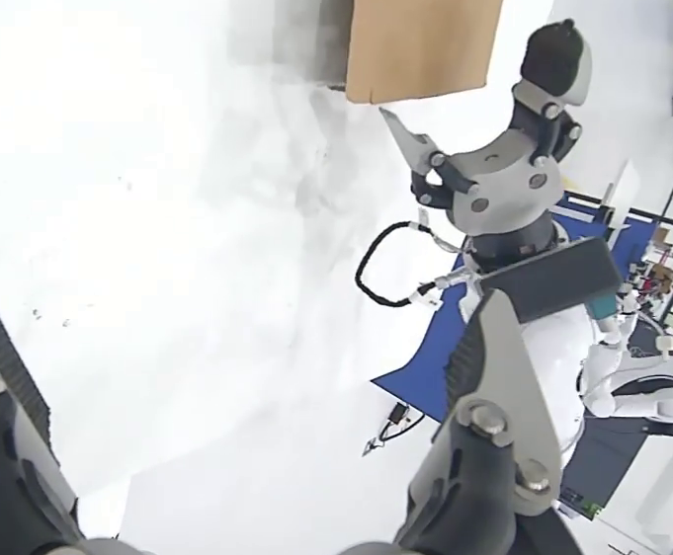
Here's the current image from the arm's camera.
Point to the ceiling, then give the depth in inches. I can't spot any ceiling.
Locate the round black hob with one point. There isn't a round black hob in this view.
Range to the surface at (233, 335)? About 15.7 inches from the camera.
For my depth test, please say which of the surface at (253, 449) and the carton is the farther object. The surface at (253, 449), by depth.
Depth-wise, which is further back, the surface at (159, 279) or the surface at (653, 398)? The surface at (653, 398) is further.
